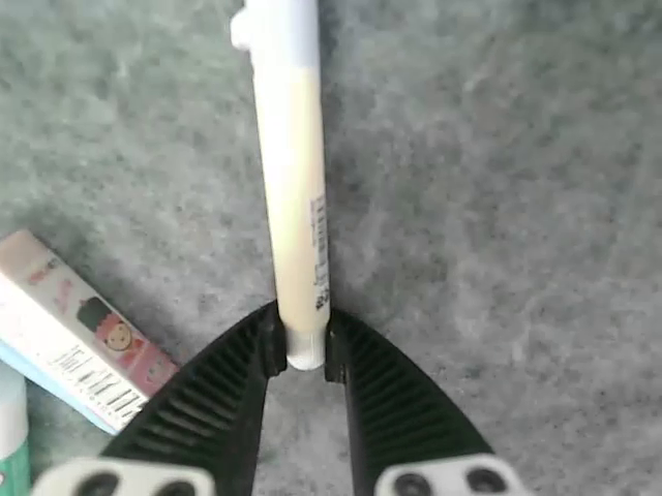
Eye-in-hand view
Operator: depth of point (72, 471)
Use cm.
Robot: 7.2 cm
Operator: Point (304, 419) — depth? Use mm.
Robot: 130 mm
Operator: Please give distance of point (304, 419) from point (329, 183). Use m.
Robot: 0.069 m
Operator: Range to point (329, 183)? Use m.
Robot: 0.099 m
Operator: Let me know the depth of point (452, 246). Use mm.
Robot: 104 mm
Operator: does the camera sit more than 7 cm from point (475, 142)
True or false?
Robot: True
